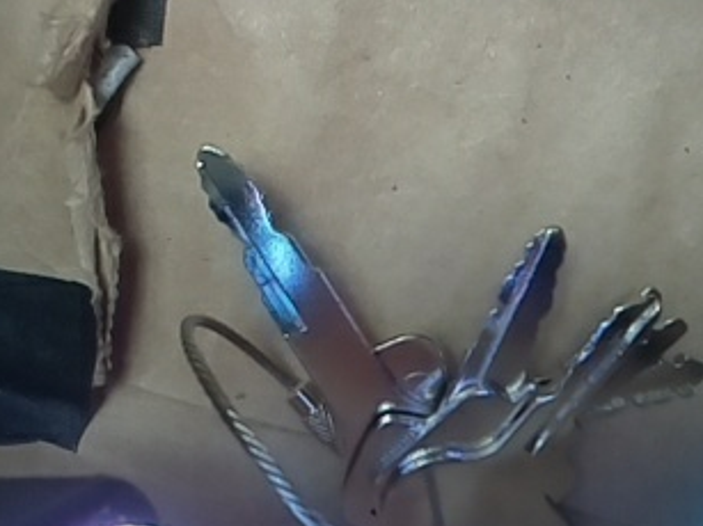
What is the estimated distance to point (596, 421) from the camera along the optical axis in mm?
105

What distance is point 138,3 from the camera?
102mm

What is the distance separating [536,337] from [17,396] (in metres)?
0.075

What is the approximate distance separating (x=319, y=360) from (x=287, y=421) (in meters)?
0.011

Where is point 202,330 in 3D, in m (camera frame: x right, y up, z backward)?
(-0.021, -0.010, -0.110)

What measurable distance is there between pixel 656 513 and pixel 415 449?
0.121ft

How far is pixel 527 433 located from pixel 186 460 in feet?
0.164

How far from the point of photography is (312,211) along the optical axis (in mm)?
106

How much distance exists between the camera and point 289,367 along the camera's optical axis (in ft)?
0.359

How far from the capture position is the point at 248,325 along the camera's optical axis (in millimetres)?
109

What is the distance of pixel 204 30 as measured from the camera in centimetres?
10.2

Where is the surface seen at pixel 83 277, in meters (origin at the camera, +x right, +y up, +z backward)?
(-0.036, -0.002, -0.106)

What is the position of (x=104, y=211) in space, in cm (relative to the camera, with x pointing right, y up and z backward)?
(-3.5, 0.7, -10.8)

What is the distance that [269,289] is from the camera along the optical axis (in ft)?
0.352

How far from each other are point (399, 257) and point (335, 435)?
0.091 ft

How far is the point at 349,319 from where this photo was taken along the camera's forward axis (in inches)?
4.19

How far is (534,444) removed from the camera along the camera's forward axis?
106 millimetres
